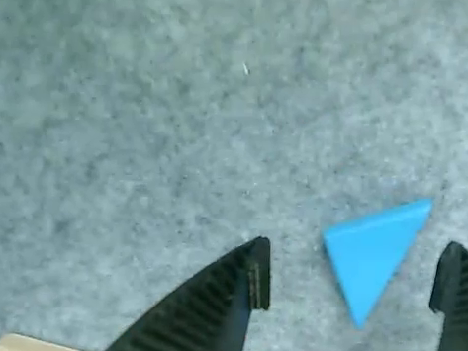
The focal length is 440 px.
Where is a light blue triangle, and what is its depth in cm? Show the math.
Pixel: (374, 248)
Opposite edges: (334, 226), (398, 265)
Size in pixels = √((398 − 334)² + (265 − 226)²) = 75 px
True size ≈ 2.3 cm
Distance = focal length × true size ÷ size in pixels = 440 × 2.3 ÷ 75 = 13.5 cm
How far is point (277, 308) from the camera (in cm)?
15.2
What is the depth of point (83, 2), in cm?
14.0
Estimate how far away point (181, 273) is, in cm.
15.4
